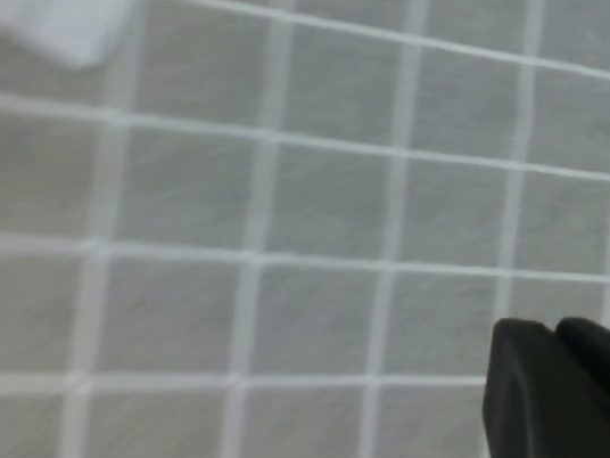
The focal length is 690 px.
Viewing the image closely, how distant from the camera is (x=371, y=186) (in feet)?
0.793

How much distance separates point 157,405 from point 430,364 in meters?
0.098

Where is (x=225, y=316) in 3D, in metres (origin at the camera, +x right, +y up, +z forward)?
(-0.026, -0.028, 0.224)

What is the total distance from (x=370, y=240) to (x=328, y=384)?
0.169 feet

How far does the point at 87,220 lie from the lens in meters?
0.206

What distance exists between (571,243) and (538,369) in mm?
194

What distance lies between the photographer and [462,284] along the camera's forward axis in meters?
0.256

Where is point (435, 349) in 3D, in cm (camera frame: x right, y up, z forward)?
(4.7, -4.4, 25.2)

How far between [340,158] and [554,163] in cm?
9.0

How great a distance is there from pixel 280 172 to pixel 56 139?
0.233ft

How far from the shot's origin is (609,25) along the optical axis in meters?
0.279

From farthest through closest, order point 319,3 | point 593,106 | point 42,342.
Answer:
1. point 593,106
2. point 319,3
3. point 42,342

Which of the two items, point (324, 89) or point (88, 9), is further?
point (324, 89)

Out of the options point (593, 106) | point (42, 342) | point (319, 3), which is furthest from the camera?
point (593, 106)

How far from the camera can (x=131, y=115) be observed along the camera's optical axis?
21.1 centimetres

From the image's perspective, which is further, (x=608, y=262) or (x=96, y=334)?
(x=608, y=262)

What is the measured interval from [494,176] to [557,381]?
177mm

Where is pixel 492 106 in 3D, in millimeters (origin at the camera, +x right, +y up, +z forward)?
(69, 45, 259)

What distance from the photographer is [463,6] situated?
0.833 ft

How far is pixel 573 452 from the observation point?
0.072 meters

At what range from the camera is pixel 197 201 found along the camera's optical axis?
8.65 inches

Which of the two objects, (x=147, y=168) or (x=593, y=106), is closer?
(x=147, y=168)

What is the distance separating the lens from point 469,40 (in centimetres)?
25.5
